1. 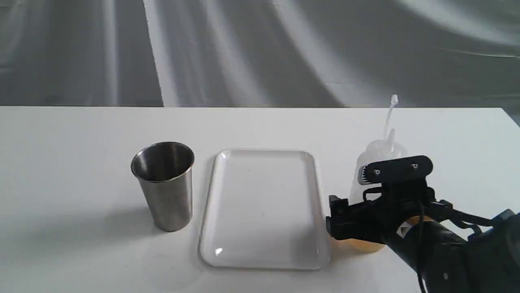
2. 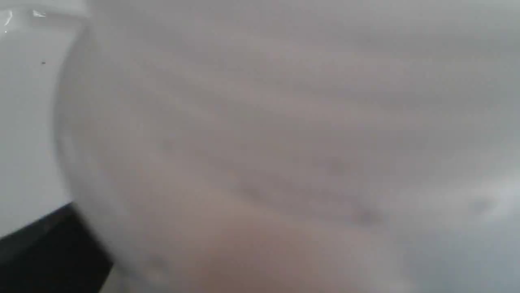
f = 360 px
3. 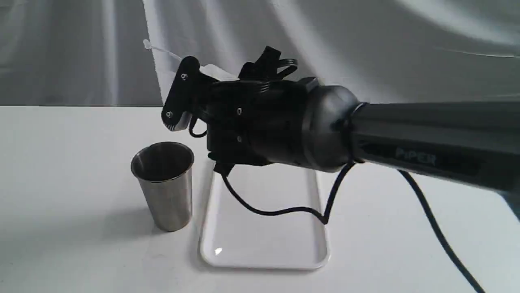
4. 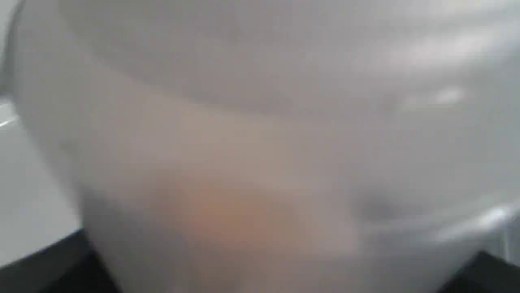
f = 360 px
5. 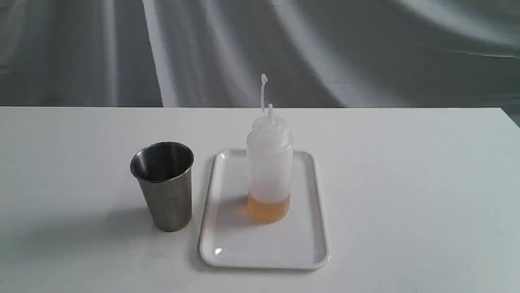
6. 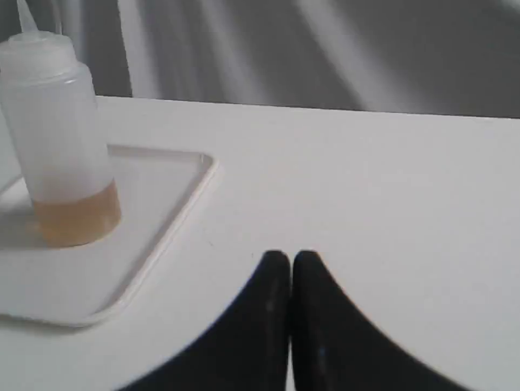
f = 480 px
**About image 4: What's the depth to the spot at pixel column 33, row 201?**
23.5 cm

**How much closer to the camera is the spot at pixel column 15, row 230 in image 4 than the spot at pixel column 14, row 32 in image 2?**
4.6 cm

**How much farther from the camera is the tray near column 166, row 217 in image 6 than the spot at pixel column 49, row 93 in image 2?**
25.6 cm

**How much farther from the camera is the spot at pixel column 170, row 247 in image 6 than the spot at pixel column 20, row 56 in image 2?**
19.3 cm

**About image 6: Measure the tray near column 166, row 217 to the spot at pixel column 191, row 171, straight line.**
9.7 cm

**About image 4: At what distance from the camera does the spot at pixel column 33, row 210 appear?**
23.4 cm

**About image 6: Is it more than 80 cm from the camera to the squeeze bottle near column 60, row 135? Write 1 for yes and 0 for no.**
0

